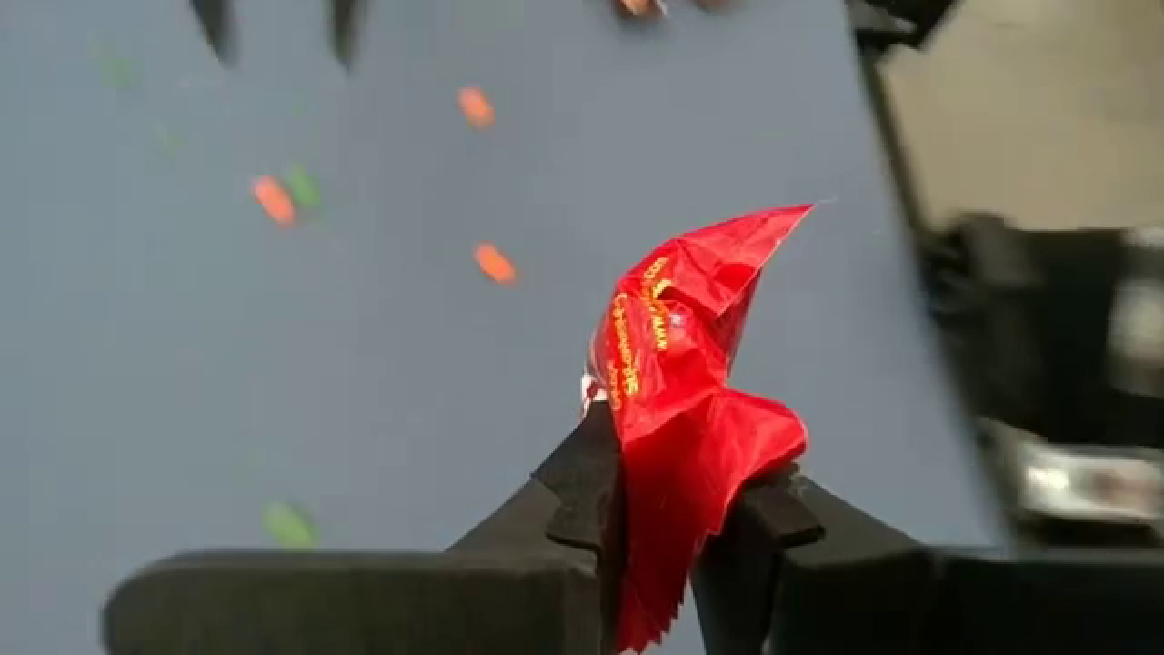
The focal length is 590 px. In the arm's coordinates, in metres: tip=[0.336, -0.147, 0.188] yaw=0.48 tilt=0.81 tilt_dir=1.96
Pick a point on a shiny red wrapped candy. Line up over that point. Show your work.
Shiny red wrapped candy: at (682, 393)
Where the gripper would land: (641, 435)
Offset right in the picture: about 0.000 m
Offset up in the picture: about -0.004 m
Picture right, in the arm's axes = (cos(yaw), sin(yaw)) = (cos(0.48), sin(0.48)) = (0.887, 0.462)
Picture up, in the arm's axes = (-sin(yaw), cos(yaw)) = (-0.462, 0.887)
Move = offset right * picture right + offset up * picture up = 0.000 * (0.887, 0.462) + (-0.004) * (-0.462, 0.887) = (0.002, -0.004) m
New position = tip + move = (0.336, -0.147) + (0.002, -0.004) = (0.338, -0.151) m
Distance to move = sqrt(0.002^2 + (-0.004)^2) = 0.004 m
Already lined up (within 0.02 m)? 0.004 < 0.02, so yes
